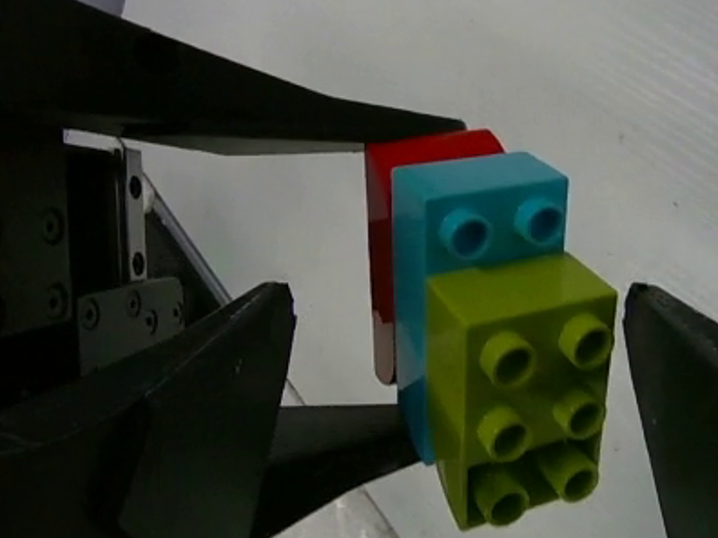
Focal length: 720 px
The red lego seen at [459, 145] needs to end up where the cyan lego seen at [485, 211] is; how far left/right, up/down and forward/back should it go by the camera's axes? Use m. Round it. -> 0.00 meters right / 0.01 meters down / 0.03 meters back
Is the 0.018 meters finger gap too small to fit the lime brick seen at [521, 332]? Write 1 for yes and 0 for no. -> 1
Is the lime brick seen at [521, 332] located up or down from the cyan lego seen at [485, 211], as seen in the picture? -> down
To be centred horizontally in the shot, must the lime brick seen at [521, 332] move to the right or to the left? -> left
